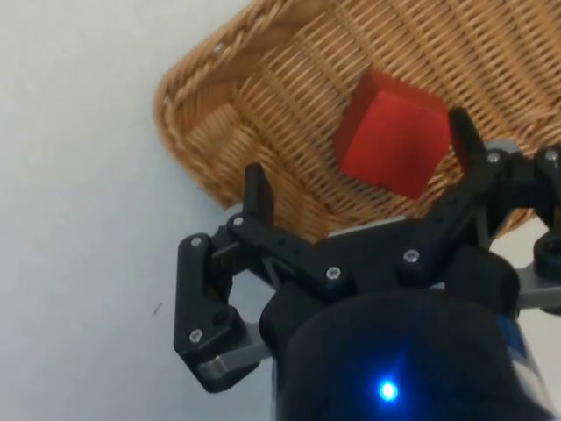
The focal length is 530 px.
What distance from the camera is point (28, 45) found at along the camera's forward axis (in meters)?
0.332

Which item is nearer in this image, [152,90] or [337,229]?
[152,90]

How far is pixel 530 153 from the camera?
0.327 meters

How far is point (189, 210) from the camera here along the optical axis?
0.386 m

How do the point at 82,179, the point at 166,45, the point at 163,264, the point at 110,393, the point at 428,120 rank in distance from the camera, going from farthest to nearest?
the point at 110,393 > the point at 163,264 > the point at 82,179 > the point at 166,45 > the point at 428,120

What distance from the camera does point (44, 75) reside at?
341mm

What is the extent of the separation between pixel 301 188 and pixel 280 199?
0.90 inches

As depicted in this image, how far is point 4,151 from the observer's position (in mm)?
369

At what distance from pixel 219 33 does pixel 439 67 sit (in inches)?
5.27

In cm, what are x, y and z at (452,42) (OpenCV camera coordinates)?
(9.7, -10.2, 30.7)

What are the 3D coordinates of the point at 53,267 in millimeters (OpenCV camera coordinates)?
(-177, 37, 417)

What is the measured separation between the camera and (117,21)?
12.69 inches

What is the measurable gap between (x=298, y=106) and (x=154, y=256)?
166mm

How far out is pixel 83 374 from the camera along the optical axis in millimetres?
474

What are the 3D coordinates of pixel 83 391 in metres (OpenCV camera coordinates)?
(-0.179, 0.154, 0.484)

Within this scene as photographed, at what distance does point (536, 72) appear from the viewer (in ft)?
1.037

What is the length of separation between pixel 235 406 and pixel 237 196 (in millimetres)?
253

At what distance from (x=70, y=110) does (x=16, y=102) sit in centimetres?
3.5

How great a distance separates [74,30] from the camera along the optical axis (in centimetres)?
32.6

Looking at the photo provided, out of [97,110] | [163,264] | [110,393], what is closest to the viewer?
[97,110]

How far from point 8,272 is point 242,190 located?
0.748 ft

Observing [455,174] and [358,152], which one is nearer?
[358,152]

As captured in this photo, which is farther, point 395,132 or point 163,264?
point 163,264
